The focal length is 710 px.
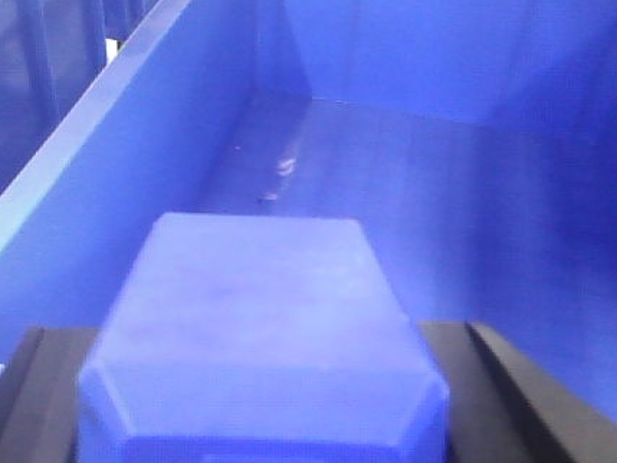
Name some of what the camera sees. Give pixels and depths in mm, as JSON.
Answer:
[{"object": "bin", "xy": [442, 16], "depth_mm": 589}]

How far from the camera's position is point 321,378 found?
0.248 feet

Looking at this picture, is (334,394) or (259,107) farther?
(259,107)

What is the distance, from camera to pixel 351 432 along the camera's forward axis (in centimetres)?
7.0

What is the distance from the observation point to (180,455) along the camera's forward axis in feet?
0.221

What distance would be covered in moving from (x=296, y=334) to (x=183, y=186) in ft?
1.390

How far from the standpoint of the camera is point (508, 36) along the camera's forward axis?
591 millimetres

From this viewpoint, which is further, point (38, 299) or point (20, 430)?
point (38, 299)

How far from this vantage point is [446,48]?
60.6 centimetres

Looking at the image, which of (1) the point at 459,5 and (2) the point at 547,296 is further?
(1) the point at 459,5

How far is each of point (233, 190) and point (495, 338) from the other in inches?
18.28

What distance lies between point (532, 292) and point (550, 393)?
1.442ft

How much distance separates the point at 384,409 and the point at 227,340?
0.020 metres

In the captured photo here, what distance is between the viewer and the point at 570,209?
22.70 inches

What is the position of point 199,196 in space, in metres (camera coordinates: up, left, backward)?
(0.027, 0.084, -0.541)

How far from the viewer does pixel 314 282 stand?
10.1cm

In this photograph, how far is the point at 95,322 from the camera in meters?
0.389

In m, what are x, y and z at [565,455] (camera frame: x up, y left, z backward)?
(-0.023, -0.026, -0.079)
